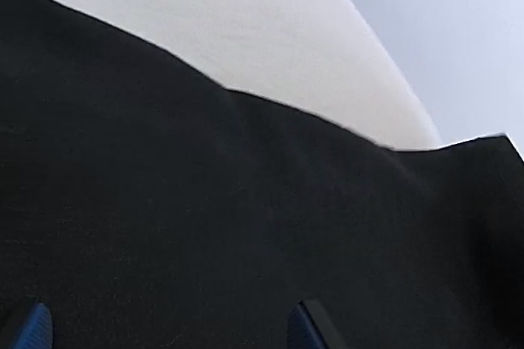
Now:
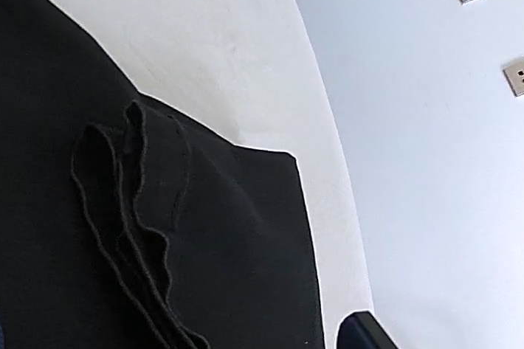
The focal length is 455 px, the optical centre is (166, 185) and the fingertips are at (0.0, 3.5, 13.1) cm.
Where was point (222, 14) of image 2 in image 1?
[271, 9]
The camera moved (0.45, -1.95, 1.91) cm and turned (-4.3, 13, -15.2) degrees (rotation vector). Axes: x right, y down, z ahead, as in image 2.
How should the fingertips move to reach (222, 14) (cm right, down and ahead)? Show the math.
Match in image 1: (271, 9)
Lens distortion: significant, but it mostly cancels in the depth
With the camera's turn undone = (271, 9) rotated by (4.3, -13, 15.2) degrees = (215, -3)
Shift in y = -3 - 14 = -17 px
Pixels from centre = -3 - 185 = -188 px
Depth = (focal length · move down - pixels from centre · move ahead) / shift = (455 · (-1.95) - (-188) · 1.91) / (-17) = (-887.25 - (-359.08)) / (-17) = -528.17 / (-17) = 31.1 cm
Right of the camera ≈ 4.1 cm
Down from the camera ≈ -12.4 cm
From the fingertips = (right, down, depth) - fingertips = (4.1, -12.4, 31.1) - (0.0, 3.5, 13.1) = (4.1, -15.9, 18.0) cm
Between the fingers? no
